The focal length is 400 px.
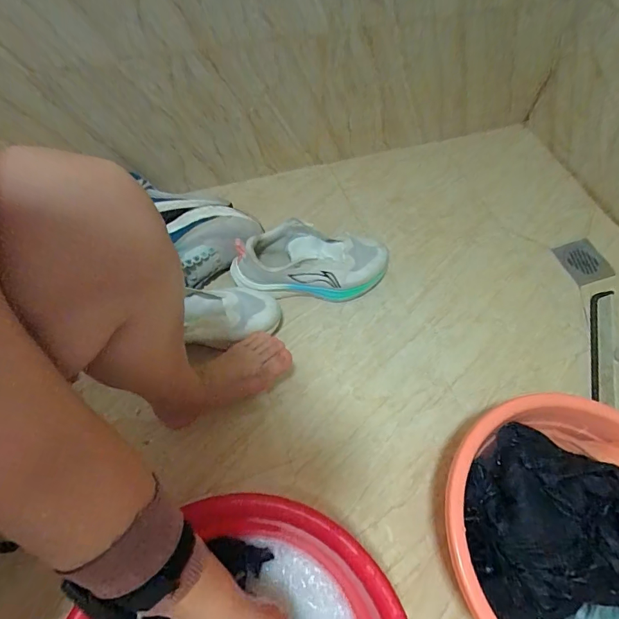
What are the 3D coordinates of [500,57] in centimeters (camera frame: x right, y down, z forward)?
(38.7, -51.0, 80.9)

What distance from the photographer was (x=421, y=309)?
738 mm

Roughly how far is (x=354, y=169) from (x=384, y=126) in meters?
0.124

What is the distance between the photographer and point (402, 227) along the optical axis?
798 millimetres

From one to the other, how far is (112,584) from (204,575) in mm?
80

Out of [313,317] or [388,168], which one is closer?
[313,317]

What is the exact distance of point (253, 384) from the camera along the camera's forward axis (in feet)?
1.893

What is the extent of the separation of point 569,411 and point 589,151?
2.077ft

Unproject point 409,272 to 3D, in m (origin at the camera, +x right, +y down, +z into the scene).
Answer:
(0.193, -0.071, 0.773)

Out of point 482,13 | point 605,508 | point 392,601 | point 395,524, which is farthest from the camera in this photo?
point 482,13

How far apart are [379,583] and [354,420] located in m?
0.234

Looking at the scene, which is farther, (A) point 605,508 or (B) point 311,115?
(B) point 311,115

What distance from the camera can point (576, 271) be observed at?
32.56 inches

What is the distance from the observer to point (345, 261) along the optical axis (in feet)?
2.338

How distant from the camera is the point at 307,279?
701 millimetres

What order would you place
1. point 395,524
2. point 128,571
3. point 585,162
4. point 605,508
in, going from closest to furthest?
1. point 128,571
2. point 605,508
3. point 395,524
4. point 585,162

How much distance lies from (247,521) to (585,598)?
0.400 metres

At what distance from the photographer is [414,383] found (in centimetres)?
66.7

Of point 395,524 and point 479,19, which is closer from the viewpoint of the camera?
point 395,524

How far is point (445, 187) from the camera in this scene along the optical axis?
34.48 inches

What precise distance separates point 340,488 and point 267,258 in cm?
39.0

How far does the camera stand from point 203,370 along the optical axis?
0.598 metres

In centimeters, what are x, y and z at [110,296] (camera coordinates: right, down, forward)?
(-14.0, -0.9, 28.1)
